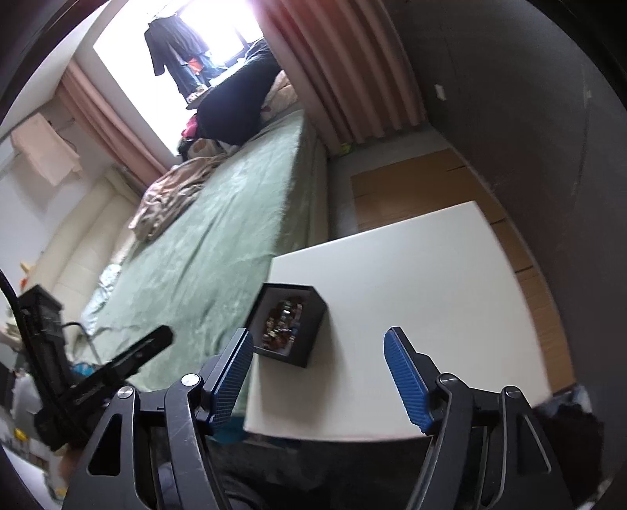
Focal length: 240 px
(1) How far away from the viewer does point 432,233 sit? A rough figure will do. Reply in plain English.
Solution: The distance from the camera to point 432,233 comes out to 380 millimeters.
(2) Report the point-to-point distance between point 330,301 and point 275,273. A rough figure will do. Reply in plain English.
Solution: The straight-line distance between point 330,301 and point 275,273 is 154 millimeters.
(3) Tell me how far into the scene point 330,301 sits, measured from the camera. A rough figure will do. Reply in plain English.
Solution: Along the camera's viewing axis, point 330,301 is 398 millimeters out.
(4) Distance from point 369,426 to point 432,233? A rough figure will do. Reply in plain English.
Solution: In the real scene, point 432,233 and point 369,426 are separated by 317 millimeters, point to point.
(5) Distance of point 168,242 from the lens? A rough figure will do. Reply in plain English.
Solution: The picture puts point 168,242 at a depth of 1010 millimeters.
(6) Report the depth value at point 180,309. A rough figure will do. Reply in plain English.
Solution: The camera is separated from point 180,309 by 592 millimeters.
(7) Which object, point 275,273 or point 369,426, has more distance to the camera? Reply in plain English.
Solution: Checking point 275,273 against point 369,426, the farther from the camera turns out to be point 275,273.
